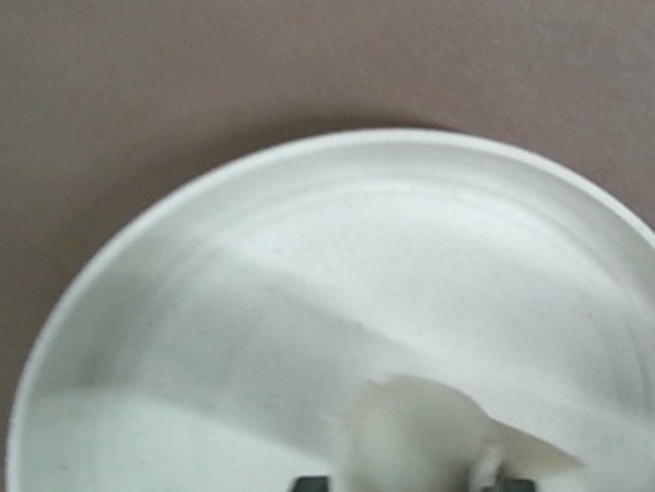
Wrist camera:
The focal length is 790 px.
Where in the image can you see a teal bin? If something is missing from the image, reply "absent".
absent
Do you see a plate anywhere? (yes/no)
Yes.
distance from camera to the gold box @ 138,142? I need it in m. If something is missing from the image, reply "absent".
absent
